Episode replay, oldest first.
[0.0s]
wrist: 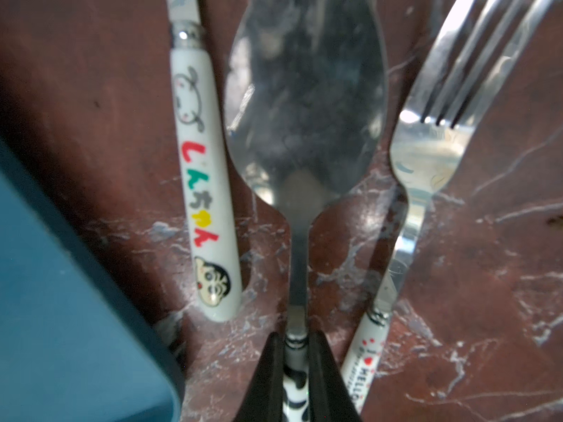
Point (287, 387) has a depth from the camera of 87 millimeters.
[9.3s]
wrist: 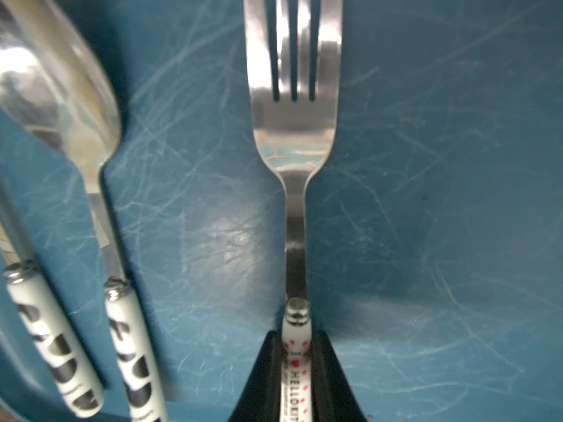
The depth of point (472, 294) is 80 millimeters.
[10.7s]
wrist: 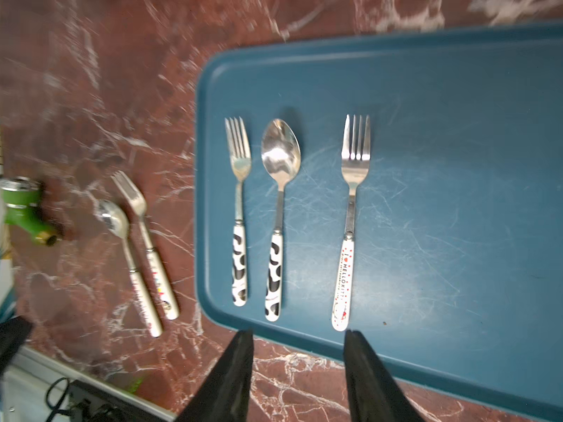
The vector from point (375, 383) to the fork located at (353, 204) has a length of 158 millimeters.
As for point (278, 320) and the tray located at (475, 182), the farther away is point (278, 320).
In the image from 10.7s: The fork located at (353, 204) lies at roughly 209 millimeters from the camera.
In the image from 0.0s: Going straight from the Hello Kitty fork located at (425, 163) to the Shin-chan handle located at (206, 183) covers 67 millimeters.
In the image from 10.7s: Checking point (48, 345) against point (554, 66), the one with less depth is point (554, 66).
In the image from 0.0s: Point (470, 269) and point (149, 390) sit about 147 millimeters from each other.
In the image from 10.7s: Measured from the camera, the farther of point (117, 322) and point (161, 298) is point (117, 322).
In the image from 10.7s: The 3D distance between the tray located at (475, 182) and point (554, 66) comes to 86 millimeters.
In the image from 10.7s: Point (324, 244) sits 224 millimeters from the camera.
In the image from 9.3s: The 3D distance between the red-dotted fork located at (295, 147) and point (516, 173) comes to 64 millimeters.
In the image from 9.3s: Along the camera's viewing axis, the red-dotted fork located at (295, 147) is 69 millimeters out.
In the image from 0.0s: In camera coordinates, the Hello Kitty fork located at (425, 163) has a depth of 71 millimeters.
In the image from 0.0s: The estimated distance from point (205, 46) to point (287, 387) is 106 millimeters.
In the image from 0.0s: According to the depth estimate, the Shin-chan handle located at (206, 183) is 71 millimeters from the camera.
